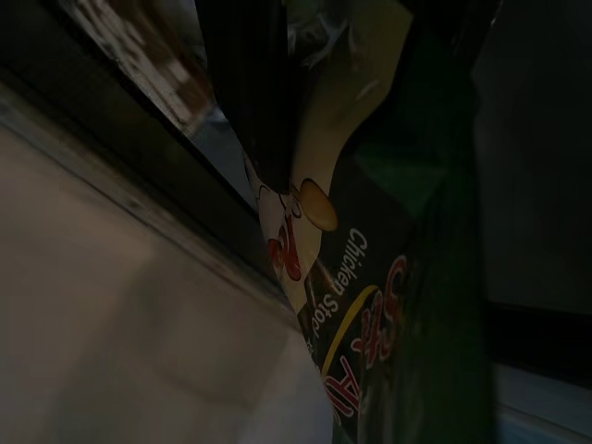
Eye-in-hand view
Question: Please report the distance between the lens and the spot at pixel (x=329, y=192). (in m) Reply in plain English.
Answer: Seen from the camera, the spot at pixel (x=329, y=192) lies at a depth of 0.075m.

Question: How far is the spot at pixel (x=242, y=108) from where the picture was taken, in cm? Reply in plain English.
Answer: From where the picture was taken, the spot at pixel (x=242, y=108) is about 7.0cm away.

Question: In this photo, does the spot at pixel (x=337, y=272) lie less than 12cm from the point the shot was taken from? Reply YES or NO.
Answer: YES

